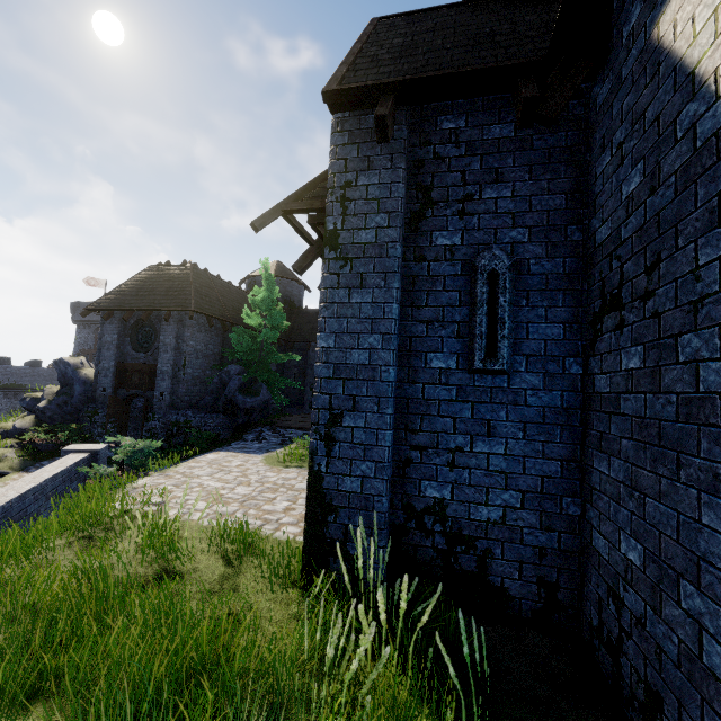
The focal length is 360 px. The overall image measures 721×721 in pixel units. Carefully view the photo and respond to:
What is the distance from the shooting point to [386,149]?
4457 mm

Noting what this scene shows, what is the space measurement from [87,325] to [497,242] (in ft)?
217

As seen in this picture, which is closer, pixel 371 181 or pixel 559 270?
pixel 559 270

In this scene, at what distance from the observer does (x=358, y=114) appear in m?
4.59

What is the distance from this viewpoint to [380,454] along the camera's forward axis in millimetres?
4152

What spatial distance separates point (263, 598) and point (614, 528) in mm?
3588

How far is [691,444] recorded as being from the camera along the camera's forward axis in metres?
2.17

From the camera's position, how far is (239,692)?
2387 mm

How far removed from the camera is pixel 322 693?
2570 mm

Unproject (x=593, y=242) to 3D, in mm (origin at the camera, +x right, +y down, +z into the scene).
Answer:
(2473, -1251, 3832)

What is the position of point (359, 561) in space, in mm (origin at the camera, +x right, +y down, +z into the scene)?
(-5, 1788, 3205)

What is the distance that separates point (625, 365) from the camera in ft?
9.89

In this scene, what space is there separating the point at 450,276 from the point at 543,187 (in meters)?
1.45

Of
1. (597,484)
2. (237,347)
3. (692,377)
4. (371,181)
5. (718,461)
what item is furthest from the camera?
(237,347)

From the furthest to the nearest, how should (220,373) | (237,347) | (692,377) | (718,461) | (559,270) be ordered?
(237,347) → (220,373) → (559,270) → (692,377) → (718,461)

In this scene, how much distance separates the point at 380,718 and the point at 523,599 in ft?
7.63

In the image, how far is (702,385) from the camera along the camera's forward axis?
2.10 meters

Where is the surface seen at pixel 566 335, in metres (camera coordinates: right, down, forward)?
(2.28, -0.28, 4.00)

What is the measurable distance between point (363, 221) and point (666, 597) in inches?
171

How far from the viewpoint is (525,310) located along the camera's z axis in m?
4.12

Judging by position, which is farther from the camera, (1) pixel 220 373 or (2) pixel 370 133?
(1) pixel 220 373

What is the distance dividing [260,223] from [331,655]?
15.4ft

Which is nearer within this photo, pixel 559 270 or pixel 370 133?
pixel 559 270
